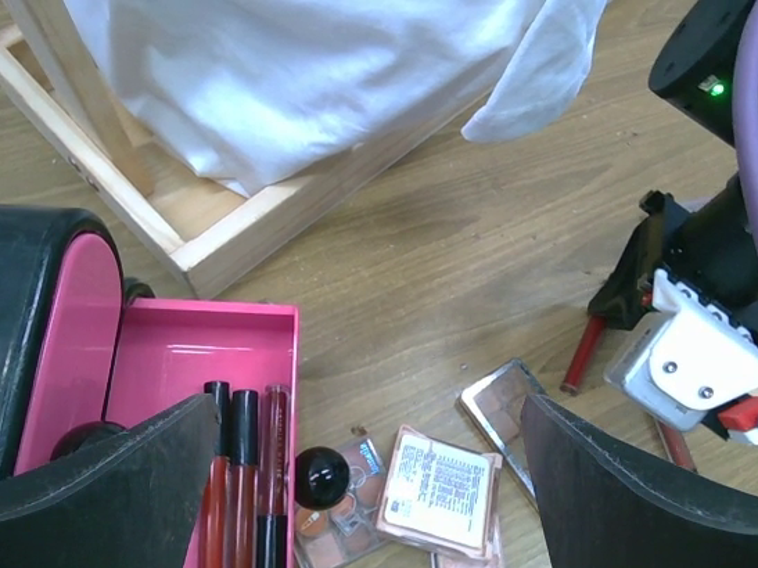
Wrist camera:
[INFO] distance, fingertips to the peach compact at column 334, row 536: 21 cm
